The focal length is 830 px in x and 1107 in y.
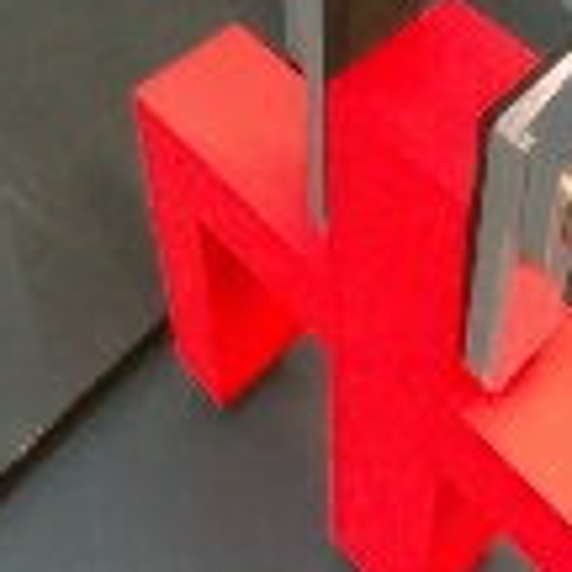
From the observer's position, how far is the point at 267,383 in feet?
0.805

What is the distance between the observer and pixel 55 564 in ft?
0.707

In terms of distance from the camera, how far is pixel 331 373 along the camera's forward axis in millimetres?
176

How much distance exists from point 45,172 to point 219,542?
0.296 ft

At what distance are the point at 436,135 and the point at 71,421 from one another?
0.147m

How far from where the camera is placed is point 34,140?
239mm

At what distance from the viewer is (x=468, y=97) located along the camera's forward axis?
0.137 metres

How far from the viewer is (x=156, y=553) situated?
0.215 metres

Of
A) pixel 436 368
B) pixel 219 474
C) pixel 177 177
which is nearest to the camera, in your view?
pixel 436 368

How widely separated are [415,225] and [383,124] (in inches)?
0.51

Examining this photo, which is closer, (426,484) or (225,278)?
(426,484)

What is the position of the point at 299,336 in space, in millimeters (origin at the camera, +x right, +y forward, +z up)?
(4, 255, -12)

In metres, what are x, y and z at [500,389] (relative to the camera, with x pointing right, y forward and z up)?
(0.036, 0.137, -0.013)

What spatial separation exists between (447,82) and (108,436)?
0.138 m

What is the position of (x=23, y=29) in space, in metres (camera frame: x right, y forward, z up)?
(-0.070, 0.240, 0.051)

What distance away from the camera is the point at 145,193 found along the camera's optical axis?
9.96 inches

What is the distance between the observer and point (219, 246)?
0.683 ft

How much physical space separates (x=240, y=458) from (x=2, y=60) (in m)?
0.102

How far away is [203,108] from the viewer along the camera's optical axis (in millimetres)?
193

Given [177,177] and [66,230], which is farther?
[66,230]

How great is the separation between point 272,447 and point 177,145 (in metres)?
0.073

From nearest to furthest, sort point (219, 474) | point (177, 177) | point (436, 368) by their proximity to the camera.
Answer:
1. point (436, 368)
2. point (177, 177)
3. point (219, 474)

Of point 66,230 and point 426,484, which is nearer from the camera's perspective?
point 426,484
